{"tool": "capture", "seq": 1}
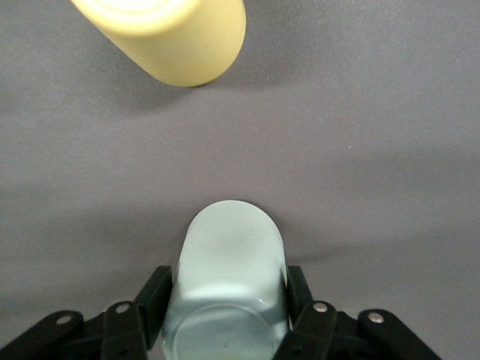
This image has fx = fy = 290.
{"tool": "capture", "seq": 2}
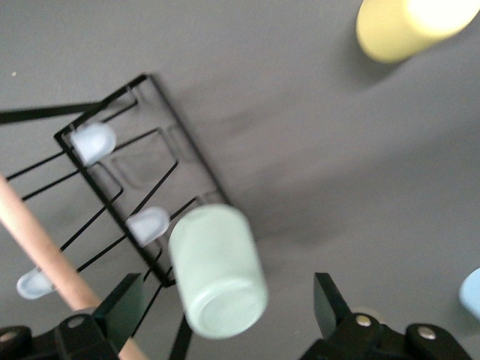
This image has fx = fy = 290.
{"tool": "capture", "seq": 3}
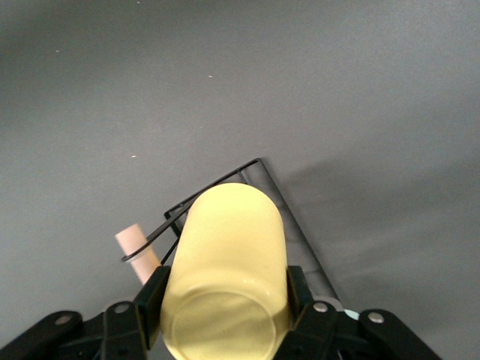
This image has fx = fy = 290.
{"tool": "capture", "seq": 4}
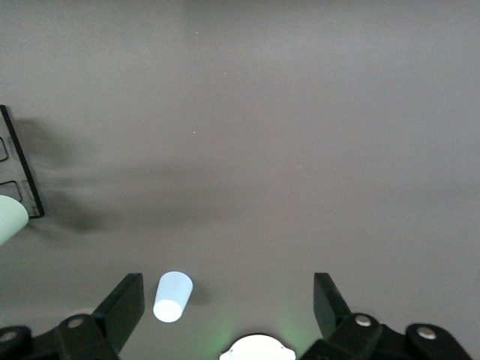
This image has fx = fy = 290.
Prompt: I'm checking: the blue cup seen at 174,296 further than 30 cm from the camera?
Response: Yes.

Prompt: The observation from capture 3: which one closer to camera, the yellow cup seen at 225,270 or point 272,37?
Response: The yellow cup seen at 225,270.

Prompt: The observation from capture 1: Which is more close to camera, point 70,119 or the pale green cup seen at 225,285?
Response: The pale green cup seen at 225,285.

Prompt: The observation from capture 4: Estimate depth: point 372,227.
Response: Approximately 62.2 cm.

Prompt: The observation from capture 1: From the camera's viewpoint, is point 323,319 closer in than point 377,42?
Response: Yes.

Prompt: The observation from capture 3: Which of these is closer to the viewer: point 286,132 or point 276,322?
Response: Point 276,322.

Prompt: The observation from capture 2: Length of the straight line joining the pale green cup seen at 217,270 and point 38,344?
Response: Approximately 10.1 cm.

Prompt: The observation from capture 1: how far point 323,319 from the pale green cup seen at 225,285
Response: Approximately 4.3 cm.

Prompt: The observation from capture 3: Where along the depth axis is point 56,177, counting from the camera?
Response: Approximately 36.3 cm.

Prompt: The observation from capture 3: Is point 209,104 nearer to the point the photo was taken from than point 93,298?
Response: Yes.

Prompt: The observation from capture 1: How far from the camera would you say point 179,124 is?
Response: Approximately 19.0 cm.

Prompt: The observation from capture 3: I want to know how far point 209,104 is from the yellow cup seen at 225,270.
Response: Approximately 23.8 cm.

